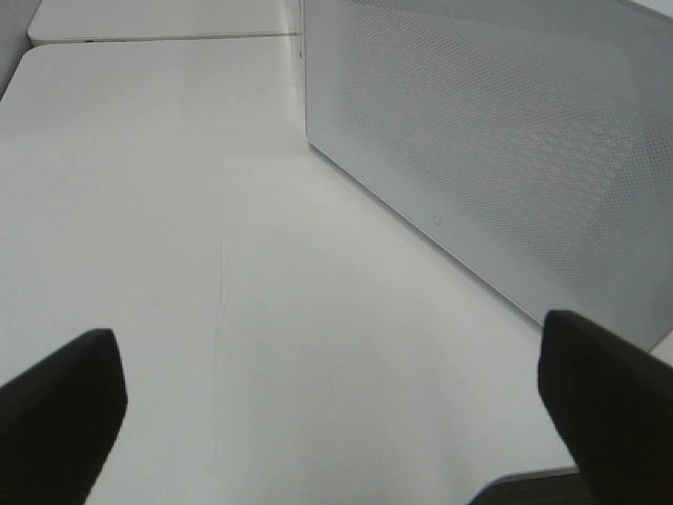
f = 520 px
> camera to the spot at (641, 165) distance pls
Somewhere near 28.0 centimetres.
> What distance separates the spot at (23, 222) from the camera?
Its depth is about 48.5 centimetres.
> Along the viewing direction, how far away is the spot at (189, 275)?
Depth: 44.8 centimetres.
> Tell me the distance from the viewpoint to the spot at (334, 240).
47.5 centimetres.
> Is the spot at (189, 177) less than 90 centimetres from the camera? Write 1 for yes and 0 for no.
1
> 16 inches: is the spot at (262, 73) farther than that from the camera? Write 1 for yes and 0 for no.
1
